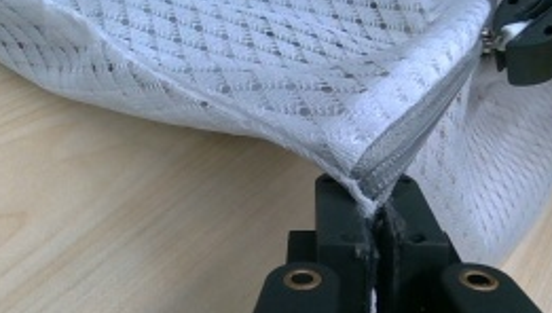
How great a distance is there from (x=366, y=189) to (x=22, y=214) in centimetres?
11.0

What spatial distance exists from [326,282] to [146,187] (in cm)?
10.3

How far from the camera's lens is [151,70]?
0.15 meters

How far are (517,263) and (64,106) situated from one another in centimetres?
17.6

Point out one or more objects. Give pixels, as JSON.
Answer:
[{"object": "grey zipper", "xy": [421, 123]}]

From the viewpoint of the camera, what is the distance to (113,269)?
0.14 meters

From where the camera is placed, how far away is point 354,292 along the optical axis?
3.01 inches

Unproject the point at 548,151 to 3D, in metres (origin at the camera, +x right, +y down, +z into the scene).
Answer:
(0.123, -0.003, 0.196)

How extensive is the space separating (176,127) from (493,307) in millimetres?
137

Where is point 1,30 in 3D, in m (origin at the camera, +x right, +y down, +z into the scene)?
(-0.095, -0.044, 0.172)

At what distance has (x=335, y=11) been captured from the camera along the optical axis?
173 mm

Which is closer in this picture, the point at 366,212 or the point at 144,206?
the point at 366,212

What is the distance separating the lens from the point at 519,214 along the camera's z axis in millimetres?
172

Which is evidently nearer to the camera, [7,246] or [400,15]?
[7,246]

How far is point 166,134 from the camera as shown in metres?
0.17

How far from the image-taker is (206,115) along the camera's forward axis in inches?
5.59

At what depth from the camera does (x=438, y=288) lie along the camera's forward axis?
0.225 feet

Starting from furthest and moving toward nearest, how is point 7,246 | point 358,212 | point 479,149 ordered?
1. point 479,149
2. point 7,246
3. point 358,212
